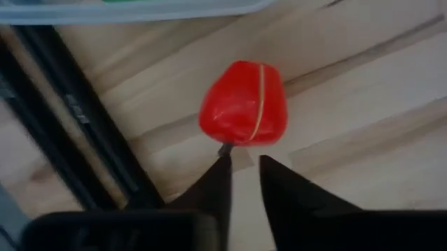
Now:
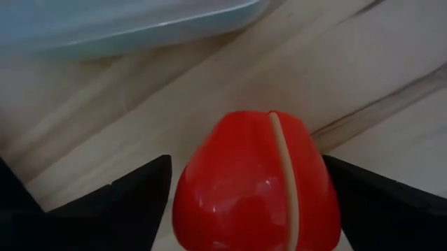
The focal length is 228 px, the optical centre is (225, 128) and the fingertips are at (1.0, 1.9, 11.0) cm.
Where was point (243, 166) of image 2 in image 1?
[240, 92]
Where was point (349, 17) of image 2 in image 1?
[322, 8]
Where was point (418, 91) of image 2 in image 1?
[357, 61]
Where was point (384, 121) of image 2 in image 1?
[334, 78]
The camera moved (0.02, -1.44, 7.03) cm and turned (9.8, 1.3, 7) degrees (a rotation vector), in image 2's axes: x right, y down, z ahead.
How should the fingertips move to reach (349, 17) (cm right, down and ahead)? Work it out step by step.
In image 1: (322, 8)
Lens distortion: small
With the camera's turn undone = (322, 8) rotated by (-9.8, -1.3, -7) degrees = (297, 45)
Parallax in x = 297 - 349 = -52 px
Pixels from centre = 297 - 225 = 72 px
Depth = (focal length * move right - pixels from centre * move ahead) / parallax = (228 * 0.02 - 72 * 7.03) / (-52) = (4.56 - 506.16) / (-52) = -501.6 / (-52) = 9.6 cm
Right of the camera = (x - centre x) * depth / focal length = (349 - 225) * 9.6 / 228 = 5.2 cm
Down from the camera = (y - centre y) * depth / focal length = (17 - 128) * 9.6 / 228 = -4.7 cm
Offset = (right, down, depth) - fingertips = (5.2, -4.7, 9.6) - (1.0, 1.9, 11.0) = (4.2, -6.6, -1.4) cm
Between the fingers? no
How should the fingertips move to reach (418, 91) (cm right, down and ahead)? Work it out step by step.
In image 1: (357, 61)
Lens distortion: small
With the camera's turn undone = (357, 61) rotated by (-9.8, -1.3, -7) degrees = (339, 88)
Parallax in x = 339 - 418 = -79 px
Pixels from centre = 339 - 225 = 114 px
Depth = (focal length * move right - pixels from centre * move ahead) / parallax = (228 * 0.02 - 114 * 7.03) / (-79) = (4.56 - 801.42) / (-79) = -796.86 / (-79) = 10.1 cm
Right of the camera ~ 8.7 cm
Down from the camera ~ -1.6 cm
Offset = (right, down, depth) - fingertips = (8.7, -1.6, 10.1) - (1.0, 1.9, 11.0) = (7.7, -3.5, -0.9) cm
Between the fingers? no
